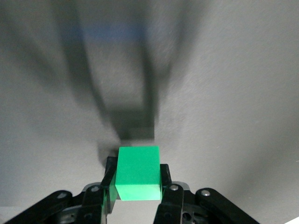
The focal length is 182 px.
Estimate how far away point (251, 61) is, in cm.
12.6
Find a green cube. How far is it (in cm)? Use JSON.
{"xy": [139, 174], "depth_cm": 14.0}
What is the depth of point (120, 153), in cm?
15.4
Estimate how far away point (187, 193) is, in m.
0.120
